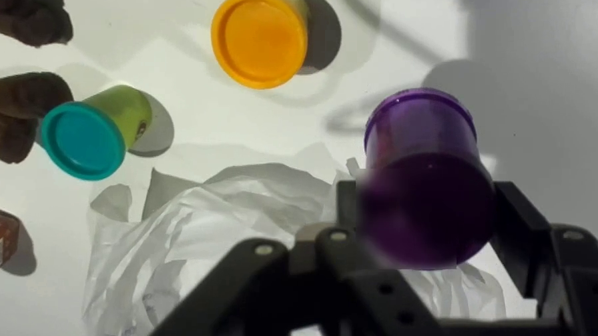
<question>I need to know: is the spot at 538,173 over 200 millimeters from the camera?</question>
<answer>yes</answer>
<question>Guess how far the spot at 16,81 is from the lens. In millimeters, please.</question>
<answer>340 millimeters from the camera.</answer>
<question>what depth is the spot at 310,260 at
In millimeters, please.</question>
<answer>124 millimeters, roughly.</answer>
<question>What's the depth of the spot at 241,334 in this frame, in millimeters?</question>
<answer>Approximately 100 millimeters.</answer>
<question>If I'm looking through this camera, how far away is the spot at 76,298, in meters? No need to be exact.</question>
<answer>0.47 meters from the camera.</answer>
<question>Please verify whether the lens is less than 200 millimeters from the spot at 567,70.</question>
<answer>no</answer>
